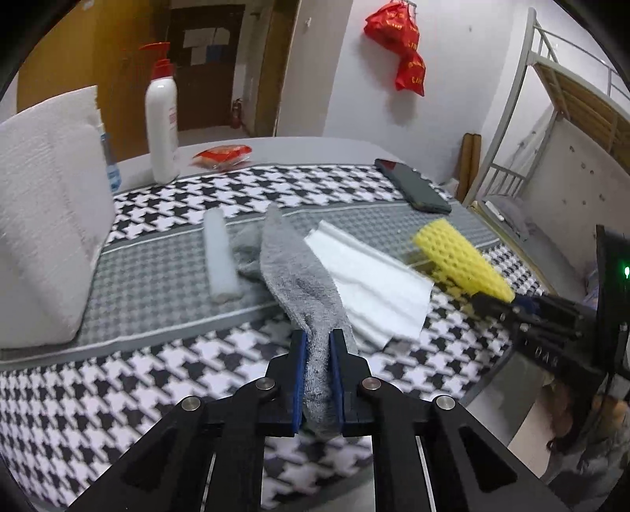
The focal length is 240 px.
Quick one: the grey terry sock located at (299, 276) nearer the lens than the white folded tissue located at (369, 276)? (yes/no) Yes.
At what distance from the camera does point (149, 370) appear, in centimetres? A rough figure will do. 12 cm.
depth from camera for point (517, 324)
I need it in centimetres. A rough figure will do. 13 cm.
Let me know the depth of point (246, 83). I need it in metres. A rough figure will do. 2.47 m.
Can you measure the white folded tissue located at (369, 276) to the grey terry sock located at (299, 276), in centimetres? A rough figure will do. 7 cm.
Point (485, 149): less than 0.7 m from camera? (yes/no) No.
